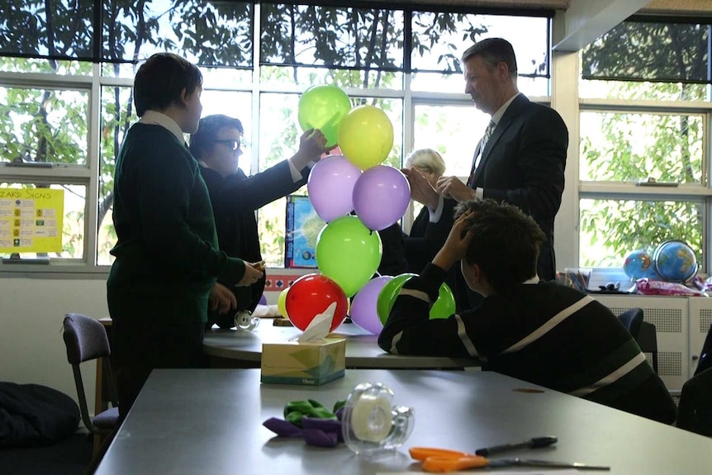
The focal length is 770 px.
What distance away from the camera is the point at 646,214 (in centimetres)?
525

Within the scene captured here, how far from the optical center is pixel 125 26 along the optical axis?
4.79 metres

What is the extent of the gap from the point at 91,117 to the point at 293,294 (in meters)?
3.06

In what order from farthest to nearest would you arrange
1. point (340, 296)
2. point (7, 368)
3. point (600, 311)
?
point (7, 368) > point (340, 296) > point (600, 311)

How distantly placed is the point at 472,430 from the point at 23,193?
170 inches

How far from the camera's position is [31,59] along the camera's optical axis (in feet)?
15.6

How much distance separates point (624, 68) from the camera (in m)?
5.19

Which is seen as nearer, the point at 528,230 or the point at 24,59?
the point at 528,230

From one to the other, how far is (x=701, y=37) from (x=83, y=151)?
4.21 meters

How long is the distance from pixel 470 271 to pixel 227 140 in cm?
108

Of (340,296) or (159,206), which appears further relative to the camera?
(340,296)

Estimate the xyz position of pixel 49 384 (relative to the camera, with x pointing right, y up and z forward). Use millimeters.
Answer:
(-1847, -885, 4609)

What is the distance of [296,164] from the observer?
2.40 metres

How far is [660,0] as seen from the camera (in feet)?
16.7

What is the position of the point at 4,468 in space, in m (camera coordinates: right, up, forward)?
(-1.57, -1.03, 3.41)

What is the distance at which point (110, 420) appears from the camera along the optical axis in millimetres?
2643

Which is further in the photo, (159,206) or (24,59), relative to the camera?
(24,59)

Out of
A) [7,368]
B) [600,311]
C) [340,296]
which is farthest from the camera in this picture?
[7,368]

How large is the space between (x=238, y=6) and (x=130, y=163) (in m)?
3.34

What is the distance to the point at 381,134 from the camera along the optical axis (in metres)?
2.42

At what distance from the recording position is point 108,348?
275 cm

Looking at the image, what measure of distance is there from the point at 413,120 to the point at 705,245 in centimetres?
222

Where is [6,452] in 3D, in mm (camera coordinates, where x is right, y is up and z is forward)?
(-1707, -1048, 3736)
